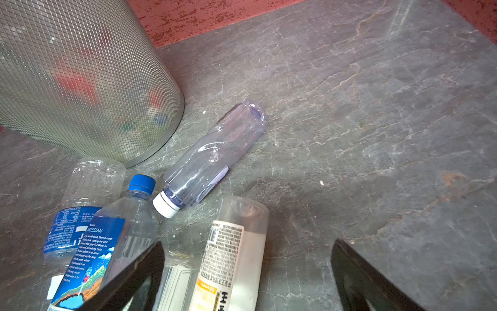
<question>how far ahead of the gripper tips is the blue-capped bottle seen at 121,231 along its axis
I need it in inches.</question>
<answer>2.8</answer>
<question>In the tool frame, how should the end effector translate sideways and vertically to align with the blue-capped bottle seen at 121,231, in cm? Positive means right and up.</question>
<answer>[-13.2, -7.0]</answer>
